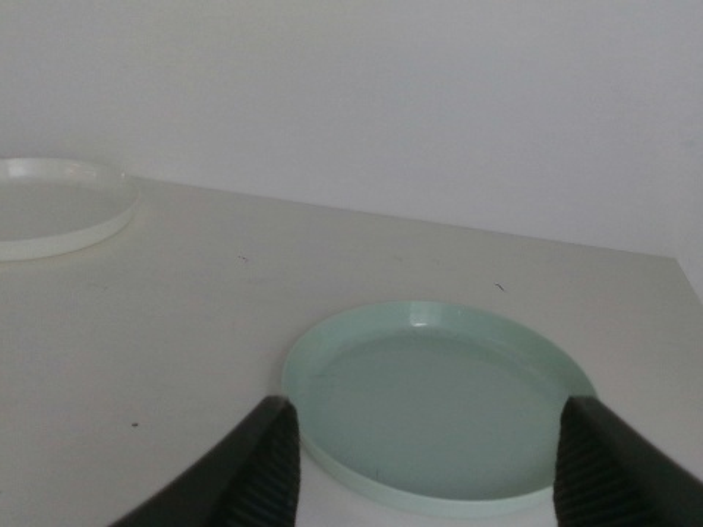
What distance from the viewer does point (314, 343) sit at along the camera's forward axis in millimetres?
438

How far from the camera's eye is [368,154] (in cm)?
63.4

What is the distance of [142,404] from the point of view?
1.264 feet

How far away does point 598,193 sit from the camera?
24.03 inches

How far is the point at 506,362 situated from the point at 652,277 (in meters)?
0.228

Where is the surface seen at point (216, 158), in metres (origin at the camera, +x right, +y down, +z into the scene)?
(-0.134, -0.104, 0.669)

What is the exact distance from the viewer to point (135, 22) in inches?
24.49

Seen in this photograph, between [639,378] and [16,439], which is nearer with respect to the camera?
[16,439]

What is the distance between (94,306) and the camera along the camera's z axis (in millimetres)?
466

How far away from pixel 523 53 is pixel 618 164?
0.136 meters

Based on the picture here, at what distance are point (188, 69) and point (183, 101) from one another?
0.104ft

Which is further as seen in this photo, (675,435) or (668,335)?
(668,335)

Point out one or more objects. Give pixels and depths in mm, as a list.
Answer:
- mint green bowl (440, 401): 404 mm

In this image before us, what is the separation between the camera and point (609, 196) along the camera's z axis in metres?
0.609

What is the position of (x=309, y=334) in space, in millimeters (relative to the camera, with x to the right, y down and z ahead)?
(-27, 47, 437)

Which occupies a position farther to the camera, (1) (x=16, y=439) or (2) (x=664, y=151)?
(2) (x=664, y=151)

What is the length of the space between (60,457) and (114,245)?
236mm

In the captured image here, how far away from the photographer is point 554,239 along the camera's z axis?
63.7 cm
